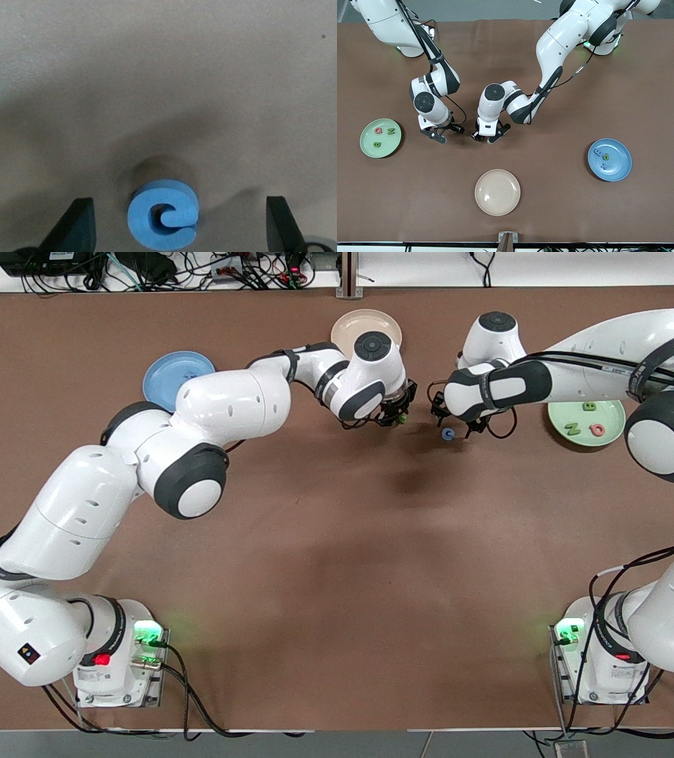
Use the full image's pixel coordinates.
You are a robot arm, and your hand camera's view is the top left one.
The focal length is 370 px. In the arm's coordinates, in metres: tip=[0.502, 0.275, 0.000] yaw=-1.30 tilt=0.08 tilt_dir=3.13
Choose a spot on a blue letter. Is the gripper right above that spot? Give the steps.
Blue letter: pixel (165, 214)
Spot straight below the gripper: (179, 209)
Offset right in the image ≈ -0.007 m
Offset up in the image ≈ -0.001 m
Image right, in the arm's axes = (cos(yaw), sin(yaw)) = (cos(-1.30), sin(-1.30)) = (0.267, -0.964)
Image up, in the arm's axes = (-sin(yaw), cos(yaw)) = (0.964, 0.267)
Move = offset right × image right + offset up × image up = -0.007 × (0.267, -0.964) + (-0.001) × (0.964, 0.267) = (-0.003, 0.006) m
Target = tip + move = (0.502, 0.275) + (-0.003, 0.006) = (0.499, 0.281) m
Length of the move = √((-0.003)² + 0.006²) = 0.007 m
Lined up (within 0.02 m)? 0.007 < 0.02, so yes
